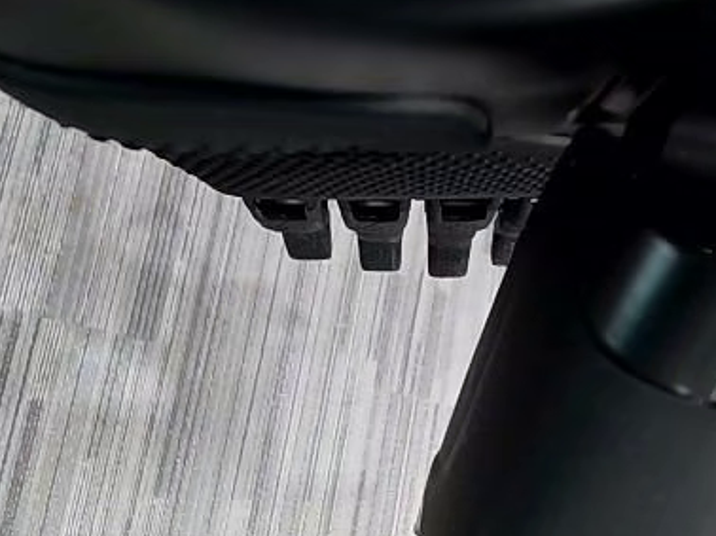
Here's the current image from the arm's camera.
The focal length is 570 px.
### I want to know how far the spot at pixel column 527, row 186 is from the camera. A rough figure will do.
9 cm

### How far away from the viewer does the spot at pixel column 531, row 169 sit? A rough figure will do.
8 cm

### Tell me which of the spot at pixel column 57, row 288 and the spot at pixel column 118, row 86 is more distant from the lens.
The spot at pixel column 57, row 288

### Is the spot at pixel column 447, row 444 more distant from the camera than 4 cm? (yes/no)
Yes

